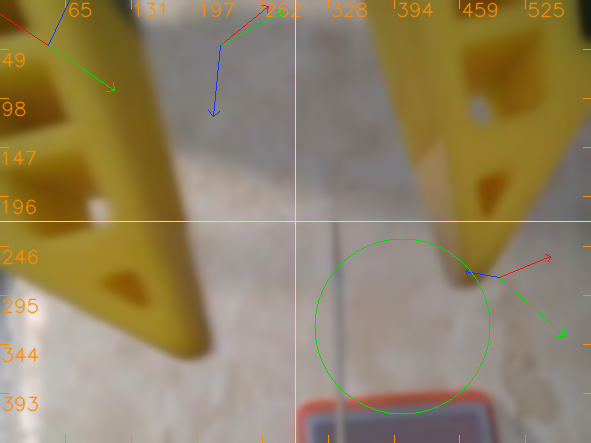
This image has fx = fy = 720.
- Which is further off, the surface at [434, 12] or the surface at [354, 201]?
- The surface at [354, 201].
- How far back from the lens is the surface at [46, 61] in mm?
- Around 86 mm.
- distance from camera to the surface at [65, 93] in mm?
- Around 87 mm.
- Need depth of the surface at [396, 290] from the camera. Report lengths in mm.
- Around 400 mm.
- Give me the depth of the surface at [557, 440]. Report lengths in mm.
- Around 361 mm.
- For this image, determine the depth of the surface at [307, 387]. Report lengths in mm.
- Around 375 mm.
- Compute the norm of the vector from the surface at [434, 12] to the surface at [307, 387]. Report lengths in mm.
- Around 309 mm.
